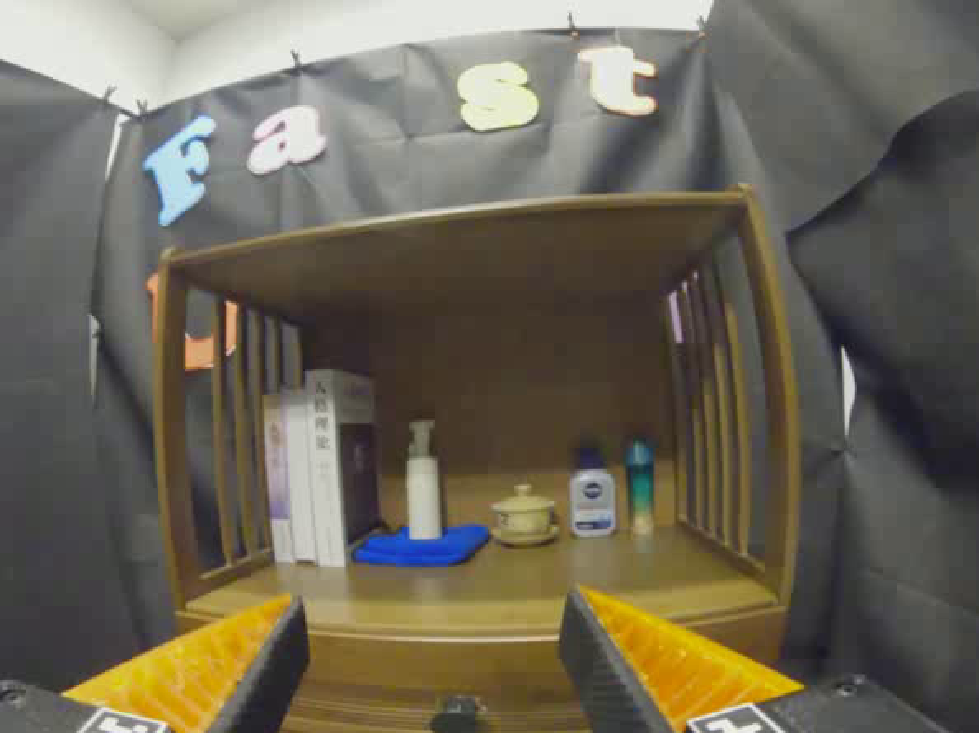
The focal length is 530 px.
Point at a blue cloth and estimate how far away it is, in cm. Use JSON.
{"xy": [389, 549], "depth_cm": 61.1}
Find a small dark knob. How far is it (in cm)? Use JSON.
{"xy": [455, 722], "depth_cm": 33.5}
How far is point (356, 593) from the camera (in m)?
0.489
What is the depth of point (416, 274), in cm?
56.5
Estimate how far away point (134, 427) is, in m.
1.133
